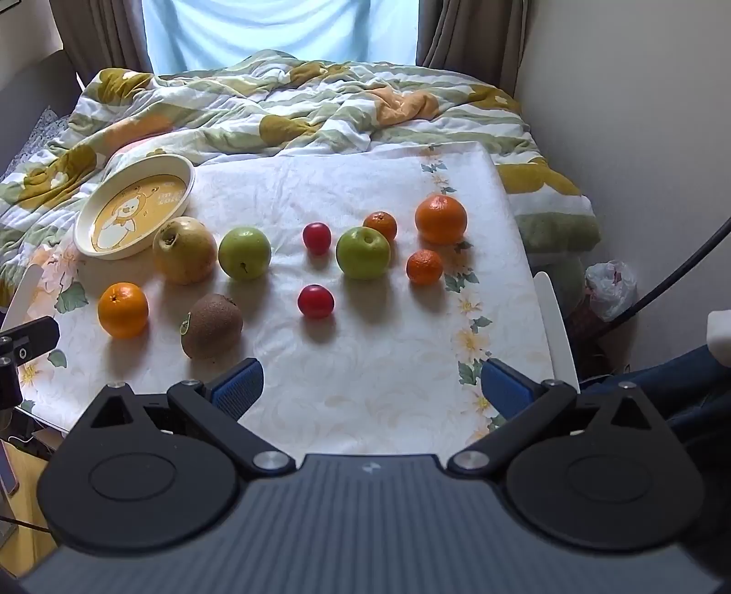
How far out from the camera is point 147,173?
418 mm

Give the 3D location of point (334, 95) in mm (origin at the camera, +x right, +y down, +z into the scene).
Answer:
(-107, -571, 939)

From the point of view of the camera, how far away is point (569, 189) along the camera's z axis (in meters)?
0.565

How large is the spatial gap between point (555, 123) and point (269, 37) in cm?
124.6

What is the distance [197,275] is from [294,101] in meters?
0.850

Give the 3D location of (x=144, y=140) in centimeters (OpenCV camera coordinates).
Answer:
(-64.0, -39.9, 75.7)

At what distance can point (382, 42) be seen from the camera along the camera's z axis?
1274 millimetres

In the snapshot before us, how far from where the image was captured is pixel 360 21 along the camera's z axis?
1185 mm

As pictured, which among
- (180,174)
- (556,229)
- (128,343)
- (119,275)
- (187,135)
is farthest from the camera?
(187,135)

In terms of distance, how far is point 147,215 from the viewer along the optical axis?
37.5 centimetres

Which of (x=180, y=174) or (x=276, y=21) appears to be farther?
(x=276, y=21)

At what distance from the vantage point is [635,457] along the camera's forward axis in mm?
44

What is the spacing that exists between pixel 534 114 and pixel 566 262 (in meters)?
0.769

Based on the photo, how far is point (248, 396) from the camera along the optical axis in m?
0.115

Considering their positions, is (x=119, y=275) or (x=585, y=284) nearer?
(x=119, y=275)

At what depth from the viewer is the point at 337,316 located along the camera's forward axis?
31.0 cm

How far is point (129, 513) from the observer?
0.034 m

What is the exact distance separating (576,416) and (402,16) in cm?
163.5

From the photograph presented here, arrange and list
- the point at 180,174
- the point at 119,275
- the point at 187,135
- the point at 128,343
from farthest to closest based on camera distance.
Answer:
1. the point at 187,135
2. the point at 180,174
3. the point at 119,275
4. the point at 128,343

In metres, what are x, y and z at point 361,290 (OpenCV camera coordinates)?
(-0.008, 0.010, 0.327)

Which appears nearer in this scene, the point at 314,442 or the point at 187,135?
the point at 314,442

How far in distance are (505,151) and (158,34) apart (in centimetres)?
161.0

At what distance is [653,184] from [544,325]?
0.590 metres
